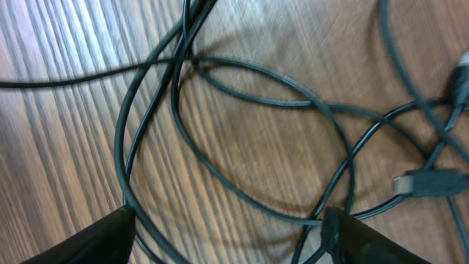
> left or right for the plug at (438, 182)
Right
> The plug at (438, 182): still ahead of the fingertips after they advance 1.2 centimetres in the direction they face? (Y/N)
Y
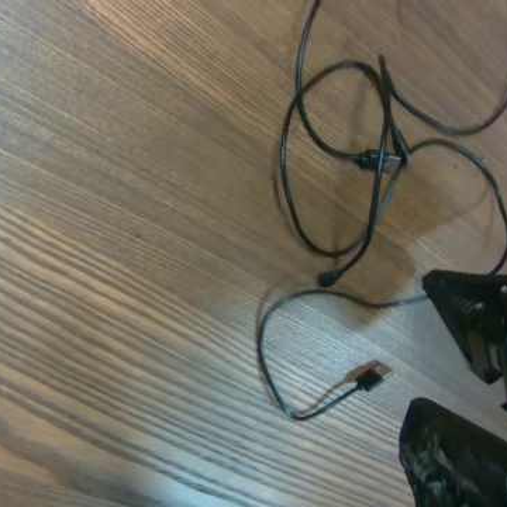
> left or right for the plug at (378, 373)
Right
